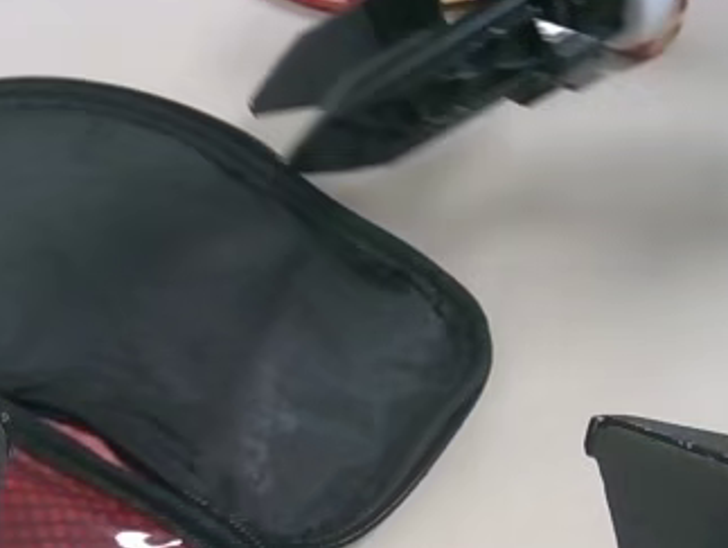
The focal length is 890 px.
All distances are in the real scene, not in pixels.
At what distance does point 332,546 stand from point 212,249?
121 mm

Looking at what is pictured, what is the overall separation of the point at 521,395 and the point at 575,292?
0.167 feet

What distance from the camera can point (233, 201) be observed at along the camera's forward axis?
0.324 meters

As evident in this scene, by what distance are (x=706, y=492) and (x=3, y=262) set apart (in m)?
0.260

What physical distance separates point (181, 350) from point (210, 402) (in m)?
0.023

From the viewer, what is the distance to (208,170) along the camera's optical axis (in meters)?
0.337

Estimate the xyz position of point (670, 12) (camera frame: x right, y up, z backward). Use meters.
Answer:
(0.085, 0.073, -0.274)

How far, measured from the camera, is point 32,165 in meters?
0.333

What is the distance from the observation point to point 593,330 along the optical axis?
0.299 meters

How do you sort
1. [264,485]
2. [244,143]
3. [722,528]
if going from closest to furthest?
[722,528], [264,485], [244,143]

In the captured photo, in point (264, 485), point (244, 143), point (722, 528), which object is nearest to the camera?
point (722, 528)

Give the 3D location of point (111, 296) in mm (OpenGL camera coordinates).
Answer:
(-83, -7, -285)

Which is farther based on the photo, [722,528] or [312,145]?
[312,145]

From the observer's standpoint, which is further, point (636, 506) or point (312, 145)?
point (312, 145)

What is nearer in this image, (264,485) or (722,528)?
(722,528)

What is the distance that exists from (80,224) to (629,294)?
19.0 cm

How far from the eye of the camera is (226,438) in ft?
0.812

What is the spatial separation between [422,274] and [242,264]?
60 millimetres

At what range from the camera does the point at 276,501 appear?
234 mm

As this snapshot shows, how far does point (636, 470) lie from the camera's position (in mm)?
100

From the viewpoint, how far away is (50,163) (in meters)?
0.335

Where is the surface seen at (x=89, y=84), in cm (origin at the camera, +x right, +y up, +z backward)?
(-11.5, 8.0, -36.9)

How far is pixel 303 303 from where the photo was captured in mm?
292
